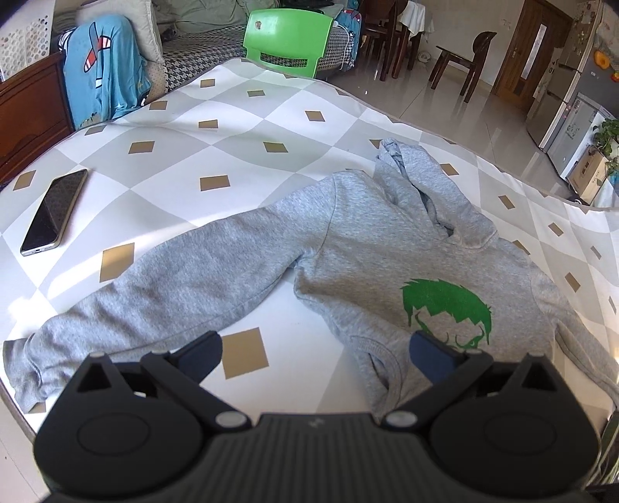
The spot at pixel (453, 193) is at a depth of 18.7 inches.
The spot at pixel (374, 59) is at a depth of 90.4 inches.
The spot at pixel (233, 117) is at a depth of 22.9 inches.
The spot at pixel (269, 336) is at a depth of 11.0 inches.
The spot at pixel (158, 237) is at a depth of 11.8 inches.
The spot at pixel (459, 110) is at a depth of 75.9 inches.
